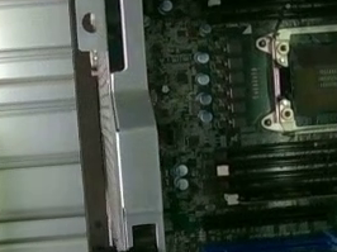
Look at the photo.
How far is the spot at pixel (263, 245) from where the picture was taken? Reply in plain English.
In this image, the depth of the spot at pixel (263, 245) is roughly 37.1 centimetres.
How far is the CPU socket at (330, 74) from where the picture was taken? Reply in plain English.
In this image, the depth of the CPU socket at (330, 74) is roughly 37.4 centimetres.
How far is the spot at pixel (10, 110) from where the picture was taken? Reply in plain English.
In this image, the depth of the spot at pixel (10, 110) is roughly 35.6 centimetres.
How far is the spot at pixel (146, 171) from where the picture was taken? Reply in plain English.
In this image, the depth of the spot at pixel (146, 171) is roughly 20.5 centimetres.
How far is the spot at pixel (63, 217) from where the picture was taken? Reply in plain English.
In this image, the depth of the spot at pixel (63, 217) is roughly 36.5 centimetres.
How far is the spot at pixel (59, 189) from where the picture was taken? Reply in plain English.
In this image, the depth of the spot at pixel (59, 189) is roughly 36.4 centimetres.
